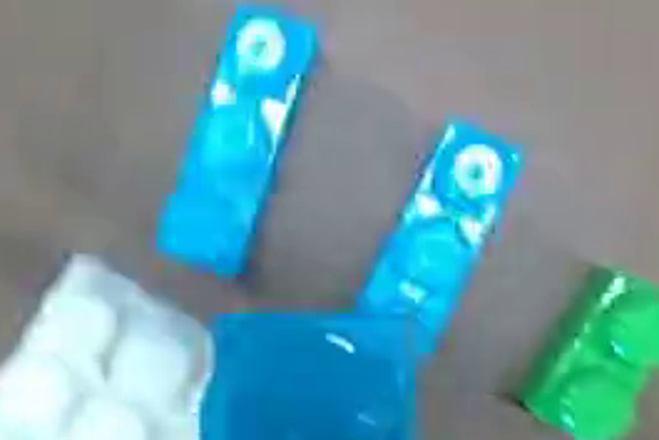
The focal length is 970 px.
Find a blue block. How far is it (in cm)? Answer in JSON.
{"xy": [239, 132], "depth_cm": 33.2}
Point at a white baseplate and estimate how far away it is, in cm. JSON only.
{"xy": [80, 433], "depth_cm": 34.9}
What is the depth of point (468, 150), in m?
0.34
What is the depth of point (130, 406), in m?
0.35
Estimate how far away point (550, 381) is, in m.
0.35
